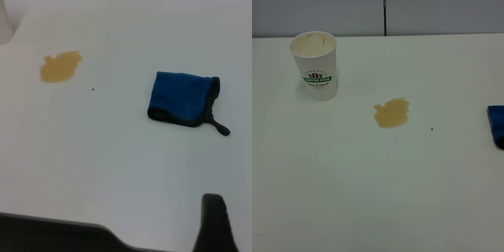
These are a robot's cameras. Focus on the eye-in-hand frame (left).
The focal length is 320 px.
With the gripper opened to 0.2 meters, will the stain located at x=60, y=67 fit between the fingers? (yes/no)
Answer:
Yes.
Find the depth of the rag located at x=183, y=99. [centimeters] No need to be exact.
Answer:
Approximately 56 centimeters.
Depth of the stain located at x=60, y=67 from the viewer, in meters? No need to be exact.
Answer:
Approximately 0.61 meters.
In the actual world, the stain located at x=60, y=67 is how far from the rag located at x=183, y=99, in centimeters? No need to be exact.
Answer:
Approximately 25 centimeters.
